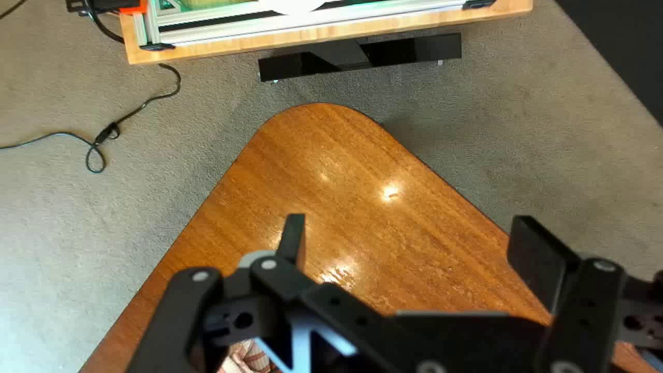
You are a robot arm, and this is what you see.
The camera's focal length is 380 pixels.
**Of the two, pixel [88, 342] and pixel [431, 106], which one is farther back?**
Probably pixel [88, 342].

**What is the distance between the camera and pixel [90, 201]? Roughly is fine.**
1.6 metres, roughly.

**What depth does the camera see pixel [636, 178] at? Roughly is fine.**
It's roughly 1.2 metres from the lens.

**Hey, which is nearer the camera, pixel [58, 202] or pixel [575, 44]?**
It's pixel [575, 44].

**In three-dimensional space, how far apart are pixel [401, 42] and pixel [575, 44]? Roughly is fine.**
Best guess: 0.5 metres.

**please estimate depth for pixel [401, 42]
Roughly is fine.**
Approximately 1.2 metres.

